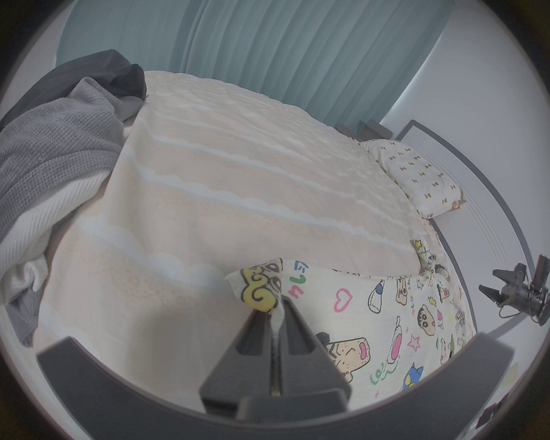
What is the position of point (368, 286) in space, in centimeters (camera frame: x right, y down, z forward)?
(9.4, 6.5, 12.4)

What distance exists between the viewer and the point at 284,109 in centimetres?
58.8

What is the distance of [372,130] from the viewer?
3.334ft

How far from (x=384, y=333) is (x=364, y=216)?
0.567 feet

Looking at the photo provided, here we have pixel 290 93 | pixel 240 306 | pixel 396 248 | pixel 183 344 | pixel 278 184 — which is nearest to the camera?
pixel 183 344

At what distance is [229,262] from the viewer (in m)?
0.098

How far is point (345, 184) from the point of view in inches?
10.72

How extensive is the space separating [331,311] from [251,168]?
17.2cm

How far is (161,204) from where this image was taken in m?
0.103

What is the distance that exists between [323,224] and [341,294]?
79 mm

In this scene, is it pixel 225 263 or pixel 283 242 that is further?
pixel 283 242

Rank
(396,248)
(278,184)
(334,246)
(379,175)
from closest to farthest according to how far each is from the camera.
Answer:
(334,246)
(278,184)
(396,248)
(379,175)

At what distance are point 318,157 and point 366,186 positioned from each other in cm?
15.0

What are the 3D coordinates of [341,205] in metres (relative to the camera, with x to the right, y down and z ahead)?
(0.102, -0.022, 0.210)

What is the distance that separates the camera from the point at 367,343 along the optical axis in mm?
89

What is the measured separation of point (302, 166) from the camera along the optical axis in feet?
0.784

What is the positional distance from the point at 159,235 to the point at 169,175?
68 mm

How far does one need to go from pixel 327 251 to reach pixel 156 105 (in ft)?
1.265

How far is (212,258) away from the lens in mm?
95

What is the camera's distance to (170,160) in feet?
0.448

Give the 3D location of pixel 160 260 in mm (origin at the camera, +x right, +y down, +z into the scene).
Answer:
(-72, 26, 79)

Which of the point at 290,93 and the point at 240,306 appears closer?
the point at 240,306

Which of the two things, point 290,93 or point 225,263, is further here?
point 290,93
